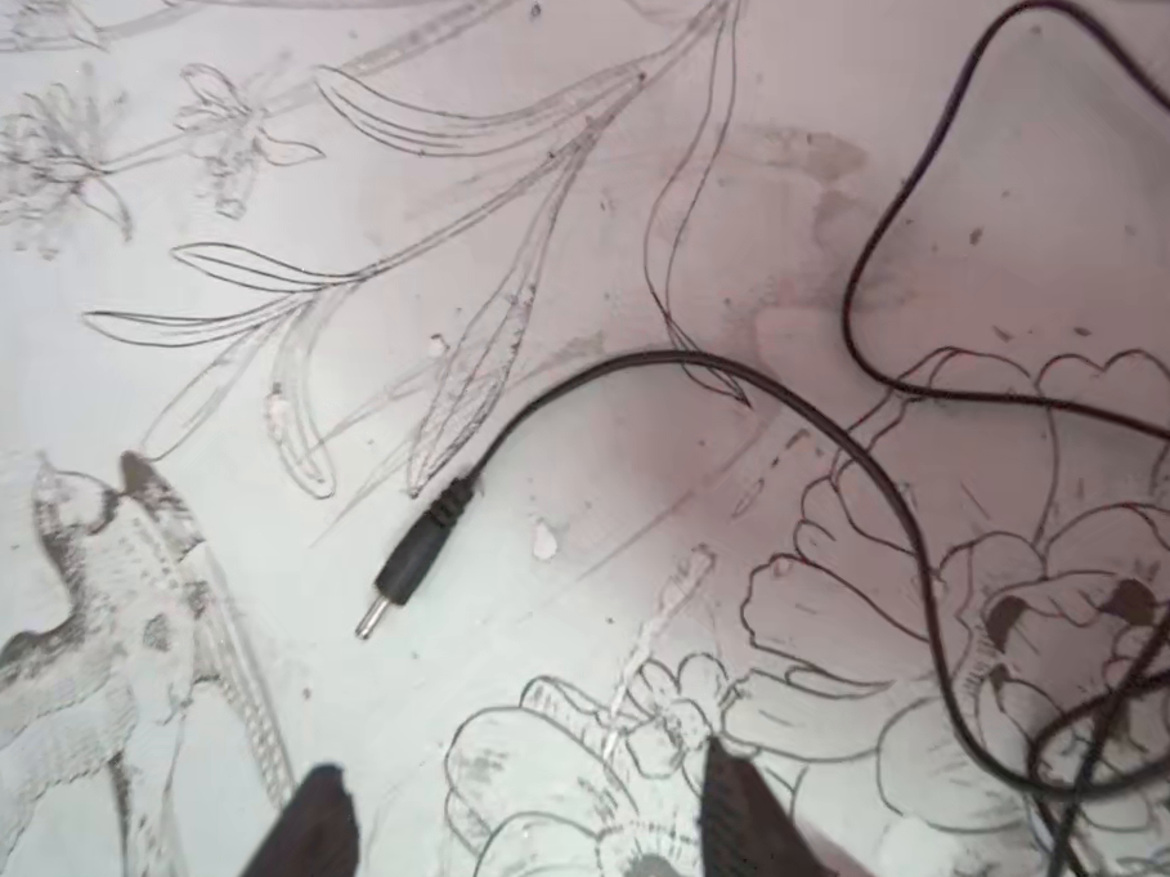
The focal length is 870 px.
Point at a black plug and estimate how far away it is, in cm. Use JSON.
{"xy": [407, 567], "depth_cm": 17.5}
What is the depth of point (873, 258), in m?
0.162
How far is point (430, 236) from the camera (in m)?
0.190
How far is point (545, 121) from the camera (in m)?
0.186
